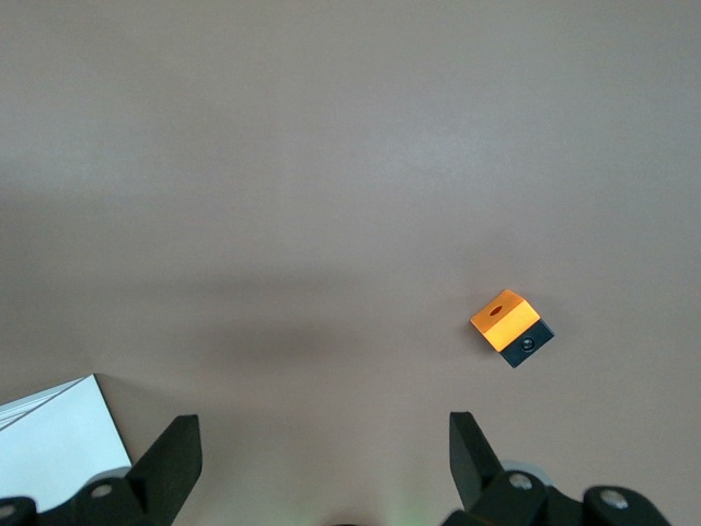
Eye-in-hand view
Operator: Which is farther away in this picture, point (241, 149) or point (107, 498)?
[A] point (107, 498)
[B] point (241, 149)
Robot: B
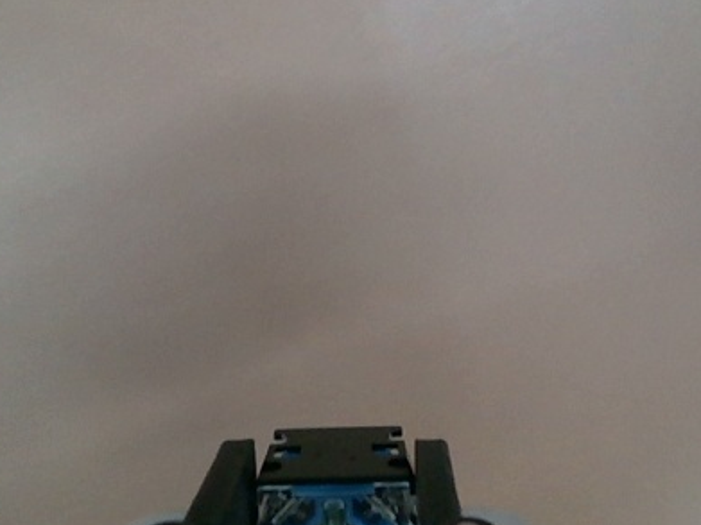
Operator: Which is farther away in this picture, point (443, 396) or point (698, 58)?
[A] point (443, 396)
[B] point (698, 58)
Robot: A
